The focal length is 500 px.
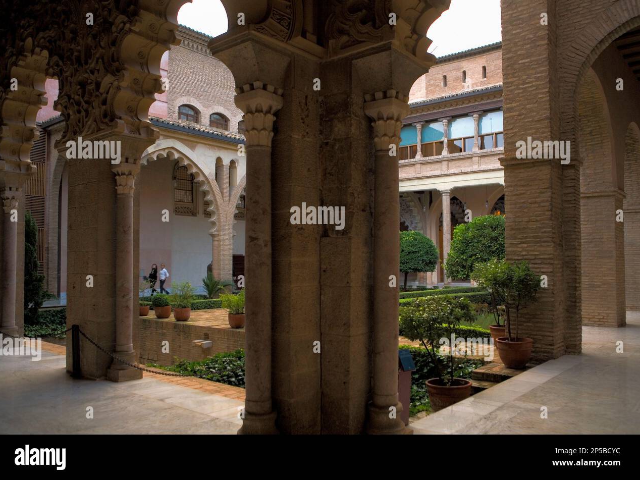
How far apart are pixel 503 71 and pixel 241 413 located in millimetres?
7255

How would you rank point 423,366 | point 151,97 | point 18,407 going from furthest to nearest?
1. point 423,366
2. point 151,97
3. point 18,407

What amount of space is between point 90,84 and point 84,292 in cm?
261

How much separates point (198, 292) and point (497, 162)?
14103mm

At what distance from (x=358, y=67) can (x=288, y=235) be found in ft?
4.85

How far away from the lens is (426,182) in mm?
24246

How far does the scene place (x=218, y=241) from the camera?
18.3 m

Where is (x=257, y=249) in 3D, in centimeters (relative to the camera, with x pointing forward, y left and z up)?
(385, 49, -7)

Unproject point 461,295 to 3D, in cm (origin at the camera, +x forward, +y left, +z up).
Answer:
(1618, -459, -181)

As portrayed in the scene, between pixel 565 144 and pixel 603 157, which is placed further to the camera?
pixel 603 157

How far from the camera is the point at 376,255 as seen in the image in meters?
3.97

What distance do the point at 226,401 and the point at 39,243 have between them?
1439 centimetres

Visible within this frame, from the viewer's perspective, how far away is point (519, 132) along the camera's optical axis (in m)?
8.35

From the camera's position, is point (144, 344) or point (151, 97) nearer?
point (151, 97)

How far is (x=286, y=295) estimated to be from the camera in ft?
12.8

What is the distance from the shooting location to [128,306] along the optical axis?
243 inches

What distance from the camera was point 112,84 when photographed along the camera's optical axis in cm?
593

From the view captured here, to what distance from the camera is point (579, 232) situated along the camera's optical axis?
832 centimetres

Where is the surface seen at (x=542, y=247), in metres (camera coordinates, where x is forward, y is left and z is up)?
(7.85, -3.51, -0.12)

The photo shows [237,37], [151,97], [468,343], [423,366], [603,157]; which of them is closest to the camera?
[237,37]

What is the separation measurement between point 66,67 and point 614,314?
1153cm

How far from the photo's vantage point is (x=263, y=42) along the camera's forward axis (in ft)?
12.5
